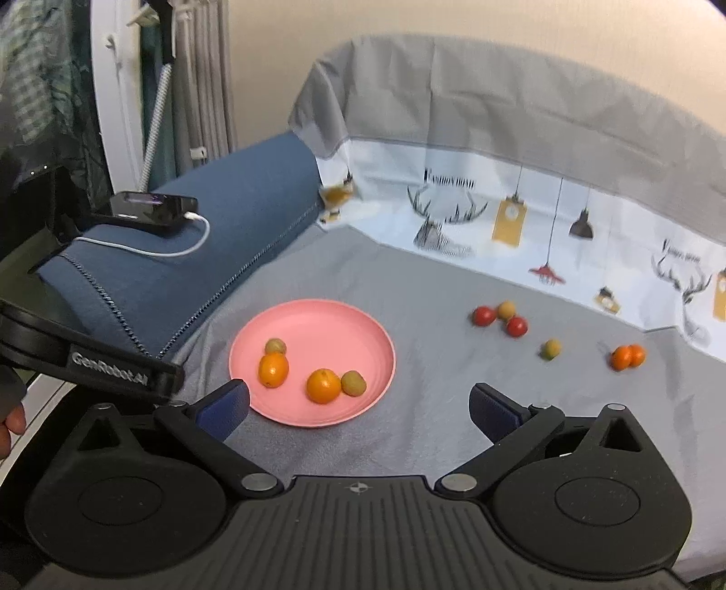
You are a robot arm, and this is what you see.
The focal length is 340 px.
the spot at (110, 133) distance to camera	780 mm
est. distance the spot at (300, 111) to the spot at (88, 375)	792 mm
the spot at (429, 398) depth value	384 mm
